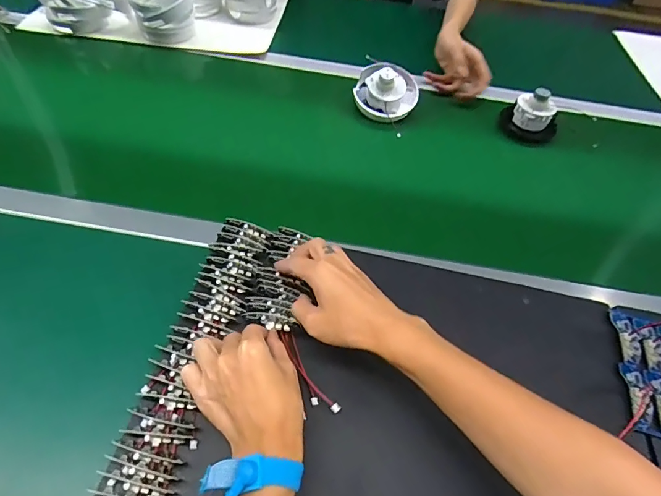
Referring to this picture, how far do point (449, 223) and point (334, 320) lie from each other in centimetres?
44.4

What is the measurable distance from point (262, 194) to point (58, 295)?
0.480 metres

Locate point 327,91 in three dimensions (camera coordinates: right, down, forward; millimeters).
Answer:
(-6, -298, 806)

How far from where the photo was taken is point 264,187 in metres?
0.934

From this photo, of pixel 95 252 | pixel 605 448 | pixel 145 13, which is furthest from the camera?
pixel 145 13

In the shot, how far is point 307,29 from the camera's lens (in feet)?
3.633

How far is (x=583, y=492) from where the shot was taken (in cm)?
28.0

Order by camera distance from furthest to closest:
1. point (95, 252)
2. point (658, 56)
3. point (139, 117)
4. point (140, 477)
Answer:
point (658, 56), point (139, 117), point (95, 252), point (140, 477)

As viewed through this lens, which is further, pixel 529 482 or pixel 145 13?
pixel 145 13

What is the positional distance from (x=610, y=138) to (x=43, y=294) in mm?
896

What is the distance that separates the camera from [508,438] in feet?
1.009

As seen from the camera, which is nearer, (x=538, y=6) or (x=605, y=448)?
(x=605, y=448)

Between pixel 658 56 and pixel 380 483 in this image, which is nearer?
pixel 380 483

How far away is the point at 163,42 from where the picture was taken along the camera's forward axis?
80.3cm

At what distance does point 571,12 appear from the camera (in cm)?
176.7

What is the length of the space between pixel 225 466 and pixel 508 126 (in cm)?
65.8

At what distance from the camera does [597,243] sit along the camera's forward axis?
77.5 cm

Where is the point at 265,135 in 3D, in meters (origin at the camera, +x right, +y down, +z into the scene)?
(-0.139, -0.239, 0.899)

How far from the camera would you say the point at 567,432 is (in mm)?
293

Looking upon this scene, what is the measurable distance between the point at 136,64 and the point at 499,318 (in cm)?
83.4

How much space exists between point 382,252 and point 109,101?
28.08 inches

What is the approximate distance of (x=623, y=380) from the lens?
447 millimetres

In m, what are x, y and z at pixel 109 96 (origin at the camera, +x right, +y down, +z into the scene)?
(-0.464, -0.319, 0.886)
